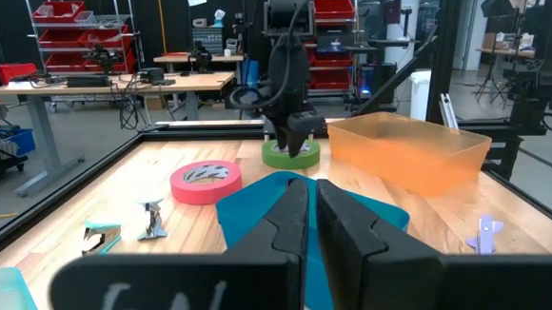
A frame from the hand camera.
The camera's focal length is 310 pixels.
<question>Once the picture is given a quarter turn to the right, is the pink tape @ (190,194) positioned lower or higher than the stapler @ (97,244)?</question>
<answer>lower</answer>
<question>An arm moving in from the image's right side grabs the first object it reaches horizontally. Which is it, the stapler @ (97,244) or the pink tape @ (190,194)?</question>
<answer>the pink tape</answer>
<question>Cropping away the lower part of the picture bit by bit, which of the stapler @ (97,244) or the pink tape @ (190,194) is the last to remain?</question>
<answer>the pink tape</answer>
